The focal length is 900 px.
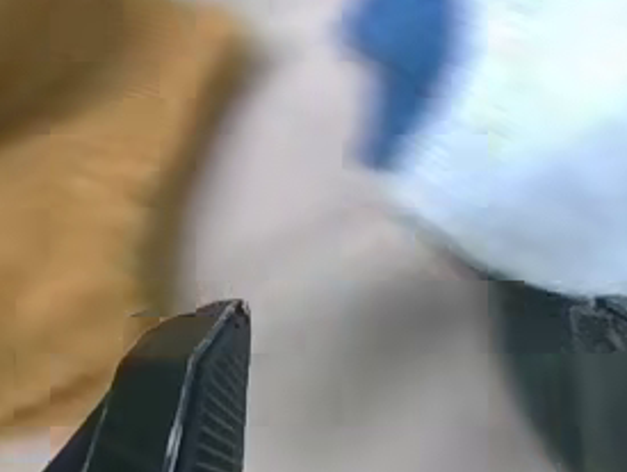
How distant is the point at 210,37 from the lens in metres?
0.189

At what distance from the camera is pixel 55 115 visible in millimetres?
175

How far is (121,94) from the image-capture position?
179 millimetres

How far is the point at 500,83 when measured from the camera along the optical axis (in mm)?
161

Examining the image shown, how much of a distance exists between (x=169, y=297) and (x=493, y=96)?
2.65 inches

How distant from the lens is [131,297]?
157 millimetres

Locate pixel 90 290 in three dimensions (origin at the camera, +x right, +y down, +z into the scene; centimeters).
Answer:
(-3.9, 1.0, 15.7)

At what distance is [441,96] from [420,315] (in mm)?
44

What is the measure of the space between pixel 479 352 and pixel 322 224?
0.124 feet

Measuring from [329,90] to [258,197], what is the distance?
29 millimetres

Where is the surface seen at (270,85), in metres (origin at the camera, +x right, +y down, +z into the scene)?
(-0.009, -0.031, 0.184)

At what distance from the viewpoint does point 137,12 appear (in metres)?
0.188

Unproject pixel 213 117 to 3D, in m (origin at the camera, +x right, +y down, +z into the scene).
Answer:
(-0.020, -0.024, 0.179)

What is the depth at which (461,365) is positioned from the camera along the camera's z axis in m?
0.155

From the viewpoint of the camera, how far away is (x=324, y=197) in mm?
172

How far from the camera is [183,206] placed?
169 millimetres
